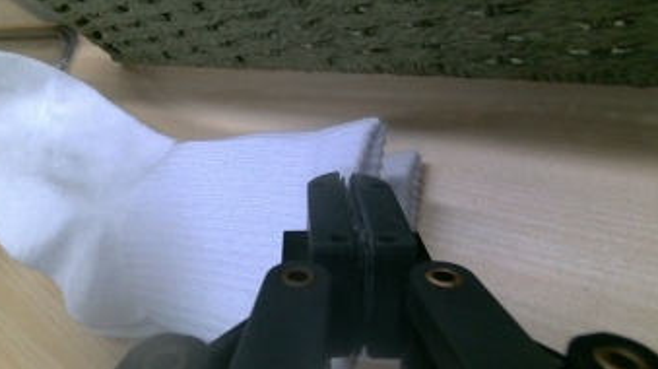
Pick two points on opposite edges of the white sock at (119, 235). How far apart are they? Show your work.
Physical size: about 9.6 cm
Endpoints: (102, 331), (139, 124)
Size in pixels = sqrt((139 - 102)^2 + (331 - 124)^2) = 210 px
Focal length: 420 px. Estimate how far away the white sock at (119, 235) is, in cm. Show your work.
Distance = focal length * physical size / size in pixels = 420 * 9.6 / 210 = 19.2 cm
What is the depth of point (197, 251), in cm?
16.3
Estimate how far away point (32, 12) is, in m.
0.330
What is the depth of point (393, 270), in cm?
7.6
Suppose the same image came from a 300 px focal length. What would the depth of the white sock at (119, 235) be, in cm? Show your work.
Distance = focal length * physical size / size in pixels = 300 * 9.6 / 210 = 13.7 cm
